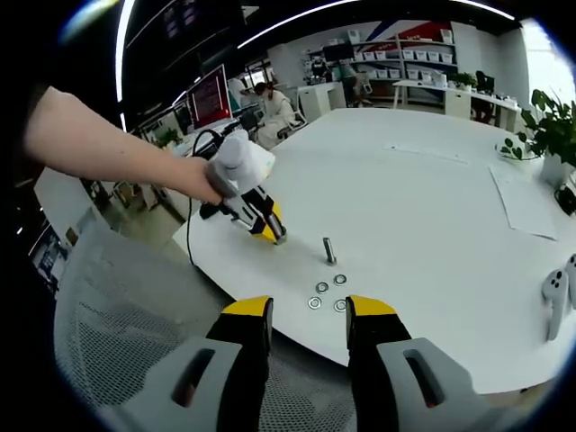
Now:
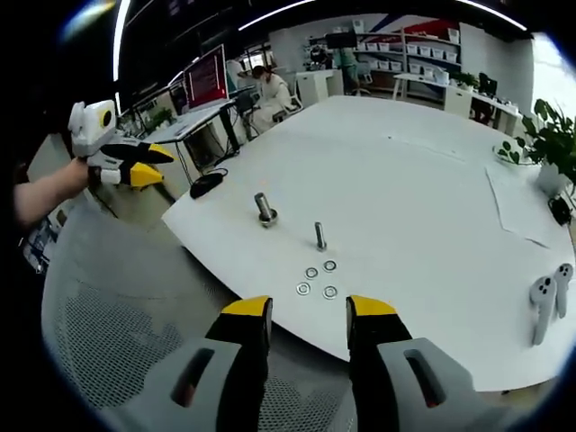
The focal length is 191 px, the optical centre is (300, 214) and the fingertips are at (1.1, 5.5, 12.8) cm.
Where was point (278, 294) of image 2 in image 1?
[290, 309]
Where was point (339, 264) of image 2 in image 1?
[349, 277]
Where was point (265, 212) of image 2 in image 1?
[274, 230]
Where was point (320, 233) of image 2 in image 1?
[329, 248]
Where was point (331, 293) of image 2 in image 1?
[342, 306]
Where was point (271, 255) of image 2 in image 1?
[282, 271]
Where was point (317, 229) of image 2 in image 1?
[325, 244]
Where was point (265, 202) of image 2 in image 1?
[274, 219]
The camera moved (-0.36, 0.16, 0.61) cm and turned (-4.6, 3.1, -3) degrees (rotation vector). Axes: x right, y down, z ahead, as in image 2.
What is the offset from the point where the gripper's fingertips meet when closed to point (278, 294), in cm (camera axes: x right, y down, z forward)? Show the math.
In image 1: (290, 309)
Lens distortion: small
Without the rotation = (290, 309) rotated by (4.6, -3.1, 3) degrees = (276, 290)
Parallax in y = 290 - 294 = -4 px, too small to triangulate
Depth ≈ 26.0 cm
Right of the camera ≈ -3.3 cm
Down from the camera ≈ 11.7 cm
From the fingertips = (right, down, depth) - fingertips = (-3.3, 11.7, 26.0) - (1.1, 5.5, 12.8) = (-4.4, 6.2, 13.2) cm
Would closing now pinch that exact spot? no
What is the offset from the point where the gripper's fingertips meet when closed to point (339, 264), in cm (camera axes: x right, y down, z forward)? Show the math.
In image 1: (349, 277)
Lens distortion: small
Without the rotation = (349, 277) rotated by (4.6, -3.1, 3) degrees = (334, 262)
Parallax in x = 334 - 339 = -5 px, too small to triangulate
Depth ≈ 27.8 cm
Right of the camera ≈ 5.9 cm
Down from the camera ≈ 7.5 cm
From the fingertips = (right, down, depth) - fingertips = (5.9, 7.5, 27.8) - (1.1, 5.5, 12.8) = (4.8, 2.0, 15.0) cm
Would closing now pinch that exact spot? no
